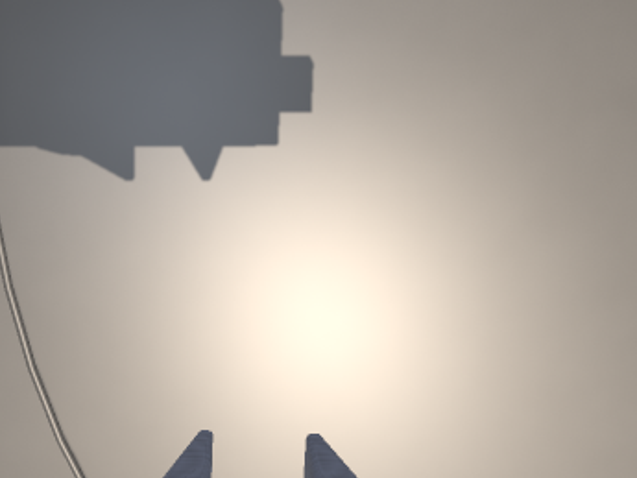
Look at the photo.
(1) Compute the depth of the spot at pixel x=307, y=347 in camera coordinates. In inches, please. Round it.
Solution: roughly 11 in
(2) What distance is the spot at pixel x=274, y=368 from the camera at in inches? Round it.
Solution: roughly 11 in
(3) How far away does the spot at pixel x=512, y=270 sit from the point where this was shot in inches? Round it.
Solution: roughly 12 in
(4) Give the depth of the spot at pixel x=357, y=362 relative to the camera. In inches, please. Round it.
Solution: roughly 12 in
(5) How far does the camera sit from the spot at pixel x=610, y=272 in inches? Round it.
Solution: roughly 12 in
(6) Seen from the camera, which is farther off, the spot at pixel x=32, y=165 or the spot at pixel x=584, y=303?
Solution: the spot at pixel x=584, y=303
